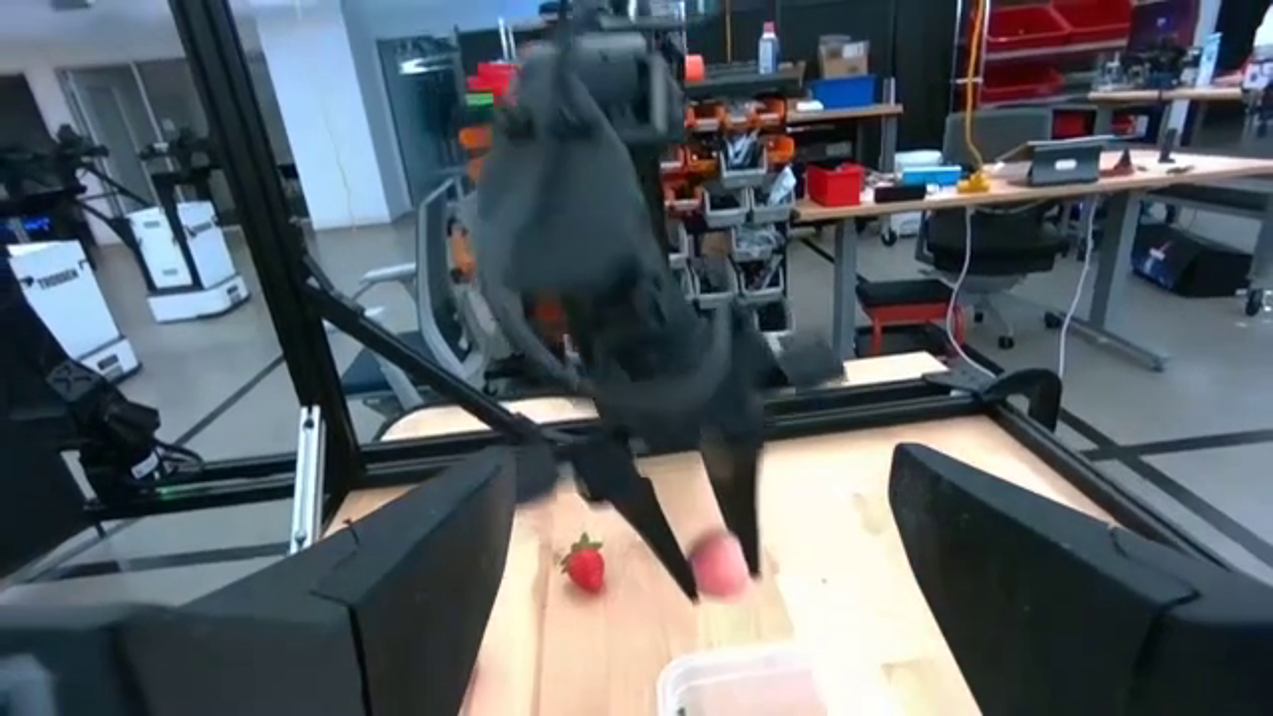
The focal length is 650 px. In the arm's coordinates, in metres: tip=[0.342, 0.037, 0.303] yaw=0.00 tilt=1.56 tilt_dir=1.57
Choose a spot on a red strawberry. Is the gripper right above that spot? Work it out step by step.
Red strawberry: pixel (585, 563)
Where the gripper would land: below the image
Offset right in the image ≈ -0.086 m
Offset up in the image ≈ 0.335 m
Image right, in the arm's axes = (cos(yaw), sin(yaw)) = (cos(0.00), sin(0.00)) = (1.000, 0.000)
Image up, in the arm's axes = (-sin(yaw), cos(yaw)) = (0.000, 1.000)
Move = offset right × image right + offset up × image up = -0.086 × (1.000, 0.000) + 0.335 × (0.000, 1.000) = (-0.086, 0.335) m
Target = tip + move = (0.342, 0.037) + (-0.086, 0.335) = (0.256, 0.372) m
Distance to move = √((-0.086)² + 0.335²) = 0.346 m
Lined up (within 0.02 m)? 0.346 ≥ 0.02, so no
